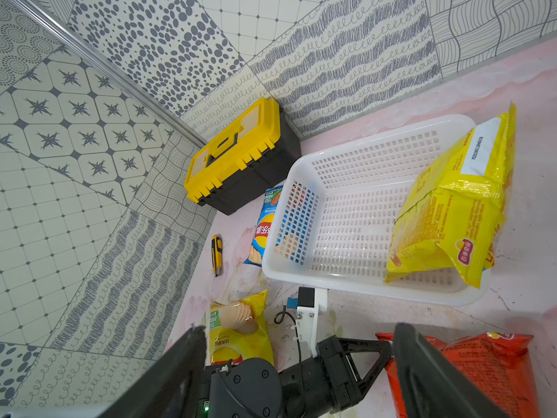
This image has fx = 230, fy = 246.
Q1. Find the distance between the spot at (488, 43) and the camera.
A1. 0.443 metres

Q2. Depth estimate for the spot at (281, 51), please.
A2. 0.579 metres

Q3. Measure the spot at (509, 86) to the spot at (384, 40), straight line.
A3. 0.257 metres

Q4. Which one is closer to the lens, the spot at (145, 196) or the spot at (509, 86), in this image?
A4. The spot at (509, 86)

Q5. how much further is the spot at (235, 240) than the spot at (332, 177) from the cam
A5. 0.226 metres

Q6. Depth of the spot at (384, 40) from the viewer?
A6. 0.495 metres

